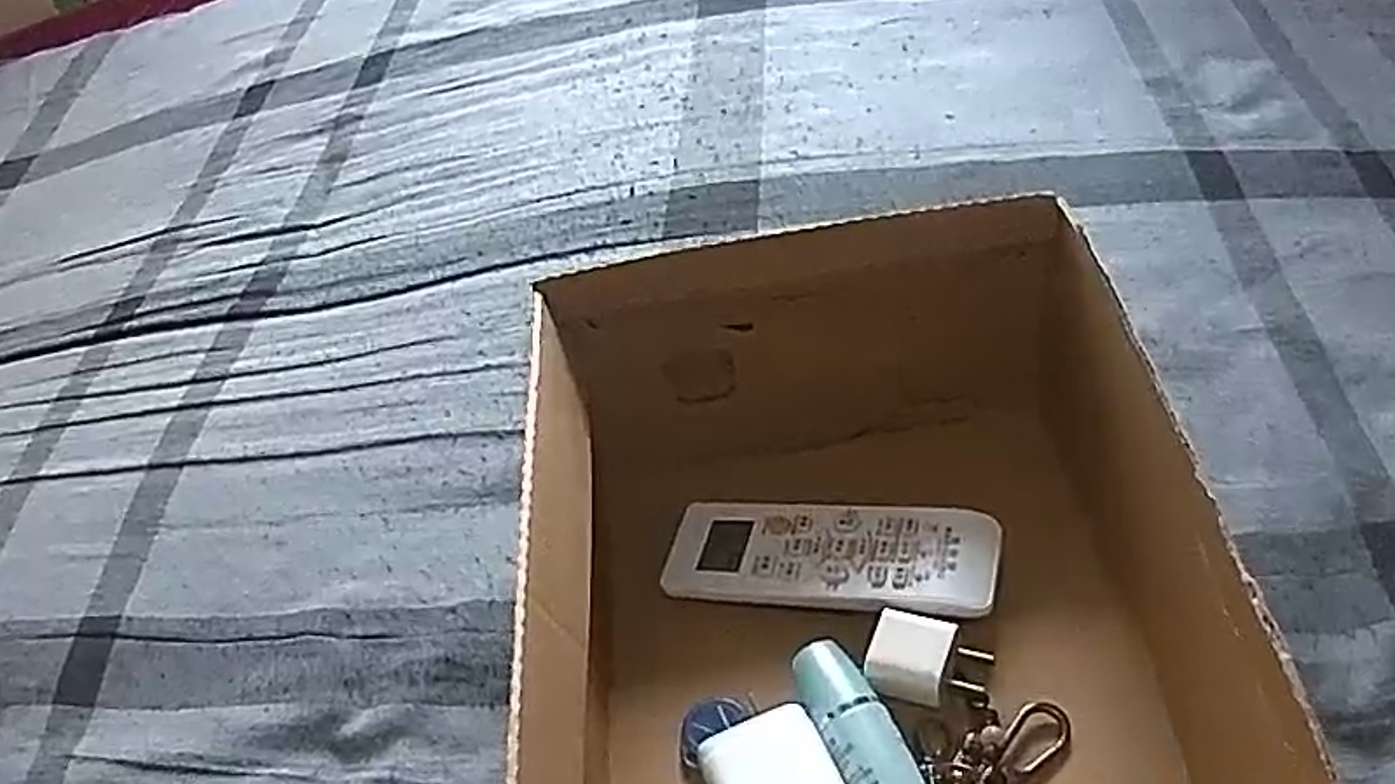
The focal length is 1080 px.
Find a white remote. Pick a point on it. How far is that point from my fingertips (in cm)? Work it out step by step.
Where the fingertips would meet: at (721, 781), depth ≈ 13.1 cm
White remote: at (831, 557), depth ≈ 42.2 cm
Ahead = object depth - fingertip depth = 42.2 - 13.1 = 29.1 cm
Right of the fingertips ≈ 4.3 cm
Down from the fingertips ≈ -1.2 cm
Total distance = sqrt(ahead^2 + right^2 + down^2) = sqrt(29.1^2 + 4.3^2 + (-1.2)^2) = 29.4 cm
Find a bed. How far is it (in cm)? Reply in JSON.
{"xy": [919, 133], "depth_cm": 65.4}
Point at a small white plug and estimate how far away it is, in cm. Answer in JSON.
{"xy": [913, 657], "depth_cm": 38.1}
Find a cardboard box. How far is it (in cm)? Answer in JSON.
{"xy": [552, 692], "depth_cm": 32.1}
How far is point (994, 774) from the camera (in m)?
0.365
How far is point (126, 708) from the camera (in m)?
0.449
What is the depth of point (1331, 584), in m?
0.398
